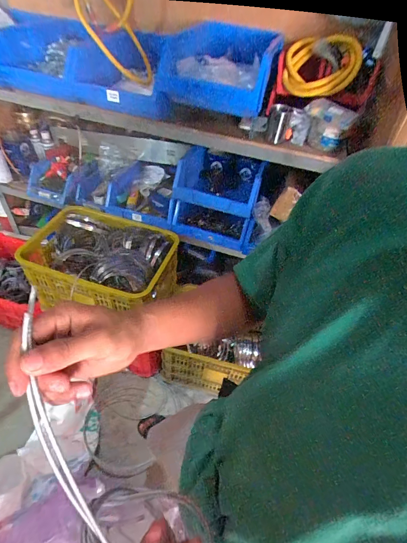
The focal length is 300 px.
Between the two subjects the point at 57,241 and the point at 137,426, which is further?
the point at 137,426

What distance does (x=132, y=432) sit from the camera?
1301 mm

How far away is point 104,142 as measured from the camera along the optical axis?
1.425 metres

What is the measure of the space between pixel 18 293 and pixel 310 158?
162.9 centimetres

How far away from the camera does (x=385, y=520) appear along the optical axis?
0.594 feet

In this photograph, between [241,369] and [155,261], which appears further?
[241,369]

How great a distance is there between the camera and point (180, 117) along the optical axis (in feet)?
3.619

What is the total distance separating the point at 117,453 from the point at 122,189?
1109 mm

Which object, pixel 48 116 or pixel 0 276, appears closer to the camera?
pixel 48 116

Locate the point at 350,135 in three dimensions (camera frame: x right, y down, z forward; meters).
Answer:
(0.461, -0.427, 0.941)

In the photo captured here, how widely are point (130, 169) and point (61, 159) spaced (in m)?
0.441

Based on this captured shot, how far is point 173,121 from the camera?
1.116 metres

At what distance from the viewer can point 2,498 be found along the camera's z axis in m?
0.865

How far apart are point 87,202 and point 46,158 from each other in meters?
0.428

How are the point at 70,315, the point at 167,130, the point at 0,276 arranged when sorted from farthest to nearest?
1. the point at 0,276
2. the point at 167,130
3. the point at 70,315

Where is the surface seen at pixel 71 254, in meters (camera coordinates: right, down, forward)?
(-0.523, -0.066, 1.190)

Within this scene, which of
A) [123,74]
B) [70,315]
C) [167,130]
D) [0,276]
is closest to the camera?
[70,315]

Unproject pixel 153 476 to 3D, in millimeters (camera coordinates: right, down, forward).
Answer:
(-200, 826, 1210)

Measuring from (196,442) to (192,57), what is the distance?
3.285ft

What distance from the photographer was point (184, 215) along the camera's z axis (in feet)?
4.117

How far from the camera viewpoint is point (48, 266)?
3.776ft

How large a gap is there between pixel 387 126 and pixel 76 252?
3.869 ft

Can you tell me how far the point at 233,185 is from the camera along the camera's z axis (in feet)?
4.330
